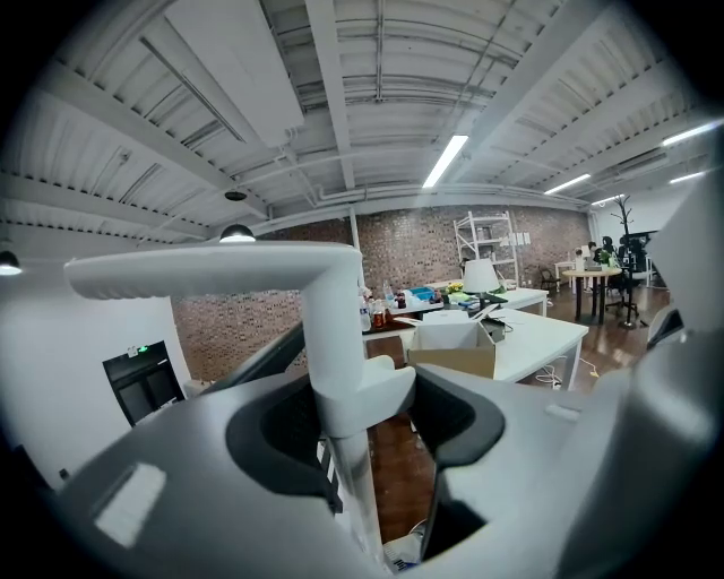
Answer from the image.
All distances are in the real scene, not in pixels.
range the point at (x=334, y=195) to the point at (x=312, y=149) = 0.87 m
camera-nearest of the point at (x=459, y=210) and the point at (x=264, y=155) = The point at (x=264, y=155)
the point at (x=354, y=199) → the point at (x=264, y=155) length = 1.73 m
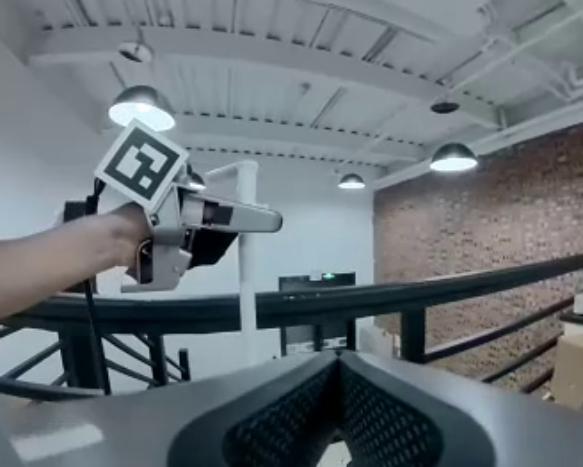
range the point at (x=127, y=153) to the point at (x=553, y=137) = 4.02 m
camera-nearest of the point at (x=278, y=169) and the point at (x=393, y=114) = The point at (x=393, y=114)
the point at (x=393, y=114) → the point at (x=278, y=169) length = 3.01 m
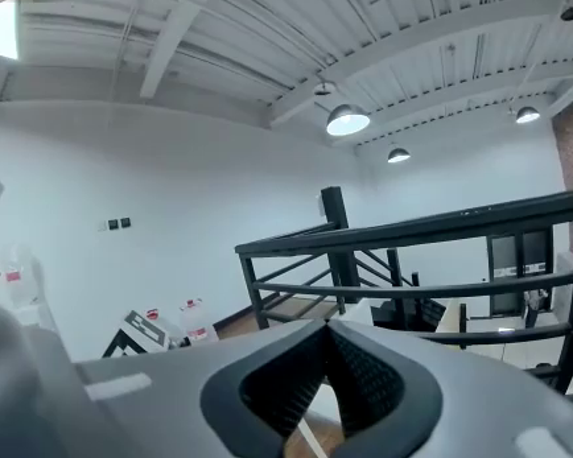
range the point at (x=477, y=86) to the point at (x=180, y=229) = 5.18 m
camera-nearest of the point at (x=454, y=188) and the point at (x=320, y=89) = The point at (x=320, y=89)
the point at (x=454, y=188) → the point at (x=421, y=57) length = 3.57 m
